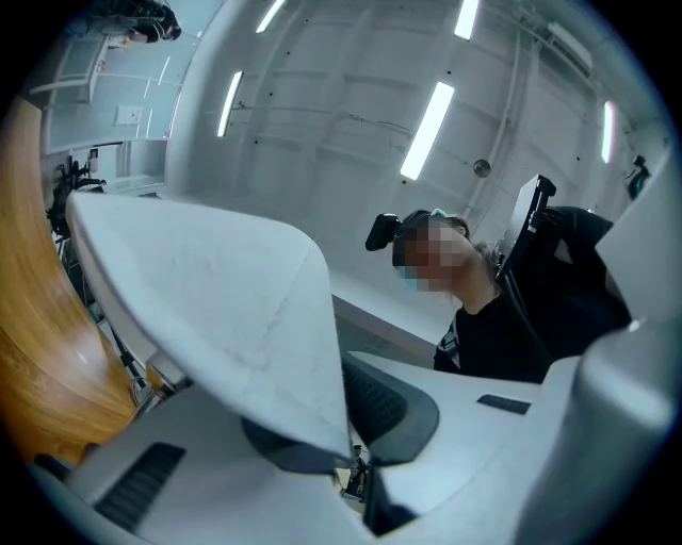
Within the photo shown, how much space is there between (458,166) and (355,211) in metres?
1.641

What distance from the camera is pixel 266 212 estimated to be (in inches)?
113.44

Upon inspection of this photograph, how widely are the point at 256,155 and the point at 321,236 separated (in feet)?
6.921

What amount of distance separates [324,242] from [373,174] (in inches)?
52.02

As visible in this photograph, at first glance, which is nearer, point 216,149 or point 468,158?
point 468,158

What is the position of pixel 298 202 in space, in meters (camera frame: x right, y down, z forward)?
(-0.736, -1.244, 2.659)

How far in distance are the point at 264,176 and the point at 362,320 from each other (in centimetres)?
305.1

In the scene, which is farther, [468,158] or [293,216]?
[293,216]

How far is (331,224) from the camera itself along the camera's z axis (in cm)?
264.2

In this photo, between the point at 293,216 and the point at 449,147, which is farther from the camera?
the point at 293,216

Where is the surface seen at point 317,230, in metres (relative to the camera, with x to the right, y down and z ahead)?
(-0.410, -0.742, 2.724)

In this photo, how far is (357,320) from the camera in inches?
70.10

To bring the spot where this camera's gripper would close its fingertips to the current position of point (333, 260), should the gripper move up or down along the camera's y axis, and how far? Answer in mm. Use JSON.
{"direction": "up", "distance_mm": 262}

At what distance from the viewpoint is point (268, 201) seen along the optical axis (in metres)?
2.820

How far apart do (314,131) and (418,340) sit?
328.5 centimetres

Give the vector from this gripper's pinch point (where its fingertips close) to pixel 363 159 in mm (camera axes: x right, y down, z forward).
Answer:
(335, -1735, 1956)

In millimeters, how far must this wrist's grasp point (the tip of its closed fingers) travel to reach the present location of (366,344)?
3135

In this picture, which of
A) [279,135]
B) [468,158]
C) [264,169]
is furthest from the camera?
[264,169]

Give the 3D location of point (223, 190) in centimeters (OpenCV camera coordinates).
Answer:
(-250.1, -177.6, 275.7)

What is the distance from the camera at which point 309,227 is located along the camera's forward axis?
274.7 cm

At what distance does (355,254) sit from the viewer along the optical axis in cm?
261.1

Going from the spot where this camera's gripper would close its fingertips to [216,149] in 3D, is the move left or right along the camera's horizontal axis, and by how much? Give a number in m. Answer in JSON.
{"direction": "left", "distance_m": 2.532}

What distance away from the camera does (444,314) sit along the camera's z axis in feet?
6.510

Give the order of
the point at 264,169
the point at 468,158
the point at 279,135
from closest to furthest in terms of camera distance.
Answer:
the point at 468,158 < the point at 279,135 < the point at 264,169

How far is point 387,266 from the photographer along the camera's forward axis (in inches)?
99.57

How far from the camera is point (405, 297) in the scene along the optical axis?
2191 mm

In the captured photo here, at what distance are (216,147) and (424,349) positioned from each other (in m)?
4.908
